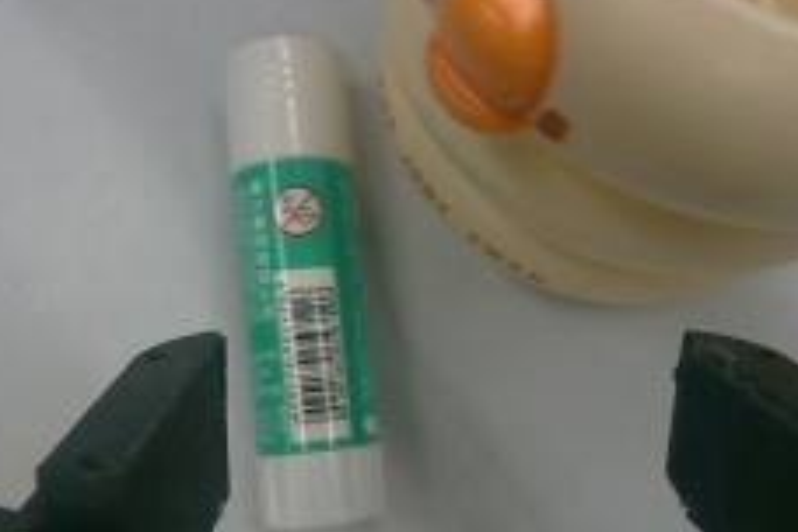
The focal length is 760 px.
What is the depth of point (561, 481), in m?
0.166
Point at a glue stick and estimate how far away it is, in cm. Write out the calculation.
Location: (306, 288)
Opposite edges: (282, 36), (324, 527)
Span in the image = sqrt((324 - 282)^2 + (527 - 36)^2) = 493 px
True span: about 9.5 cm
Depth = focal length * true span / span in the image = 760 * 9.5 / 493 = 14.6 cm
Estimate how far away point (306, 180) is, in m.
0.146
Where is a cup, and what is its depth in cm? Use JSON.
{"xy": [761, 96], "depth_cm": 7.3}
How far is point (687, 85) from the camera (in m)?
0.073
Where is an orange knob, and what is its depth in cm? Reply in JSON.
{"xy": [491, 40], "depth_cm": 7.8}
